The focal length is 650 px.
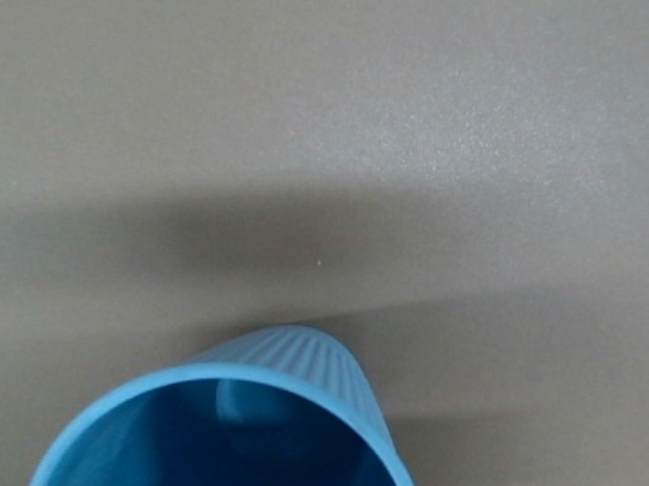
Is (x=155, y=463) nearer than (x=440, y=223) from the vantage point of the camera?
Yes

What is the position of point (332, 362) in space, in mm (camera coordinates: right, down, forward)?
(3, 34, 183)

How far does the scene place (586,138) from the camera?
22.1 cm

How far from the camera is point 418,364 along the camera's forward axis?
0.23 meters

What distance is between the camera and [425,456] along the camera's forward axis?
234 mm

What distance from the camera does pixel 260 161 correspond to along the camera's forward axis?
231 mm

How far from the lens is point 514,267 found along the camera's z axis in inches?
8.89

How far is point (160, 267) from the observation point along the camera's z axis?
9.30 inches

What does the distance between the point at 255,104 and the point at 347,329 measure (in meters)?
0.08

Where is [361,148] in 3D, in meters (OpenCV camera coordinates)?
(0.013, -0.032, 0.227)

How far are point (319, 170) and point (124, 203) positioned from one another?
68mm

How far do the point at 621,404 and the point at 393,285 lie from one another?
96mm

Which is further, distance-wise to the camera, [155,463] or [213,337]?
[213,337]

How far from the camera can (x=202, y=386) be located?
0.23m

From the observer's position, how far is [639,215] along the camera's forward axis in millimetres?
221

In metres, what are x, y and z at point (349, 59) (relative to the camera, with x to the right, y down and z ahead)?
(0.009, -0.062, 0.226)

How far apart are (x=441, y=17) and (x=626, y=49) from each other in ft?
0.21

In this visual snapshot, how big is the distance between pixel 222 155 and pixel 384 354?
0.09m

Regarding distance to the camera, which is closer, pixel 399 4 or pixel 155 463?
pixel 155 463

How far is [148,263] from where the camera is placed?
0.775 feet

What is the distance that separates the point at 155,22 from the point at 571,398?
0.20 meters
